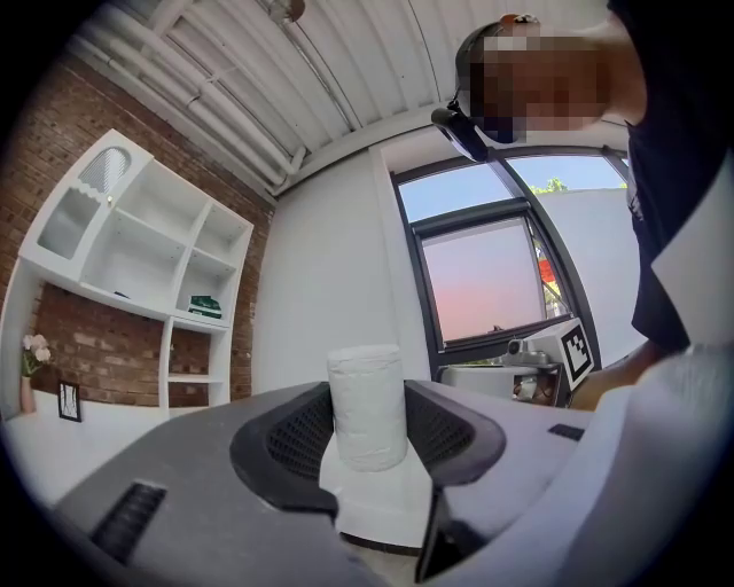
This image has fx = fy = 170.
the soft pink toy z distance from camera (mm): Not in the image.
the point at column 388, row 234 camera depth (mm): 932
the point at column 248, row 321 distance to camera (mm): 1171
